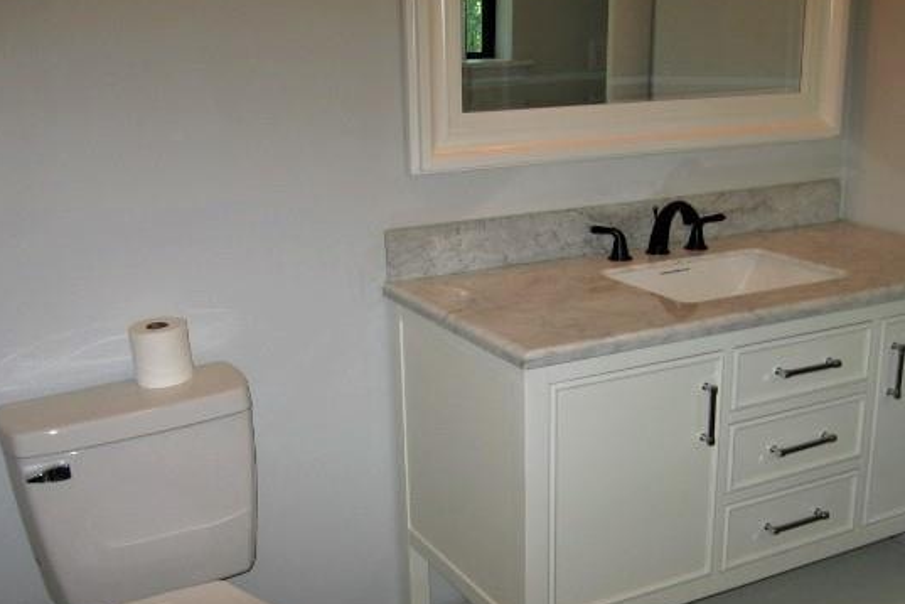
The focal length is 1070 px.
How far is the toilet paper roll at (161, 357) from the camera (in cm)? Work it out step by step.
Opposite edges: (161, 317), (161, 389)
True size ~ 12.3 cm
Size in pixels = 389 - 317 = 72 px
Distance = focal length * true size / size in pixels = 1070 * 12.3 / 72 = 182.8 cm
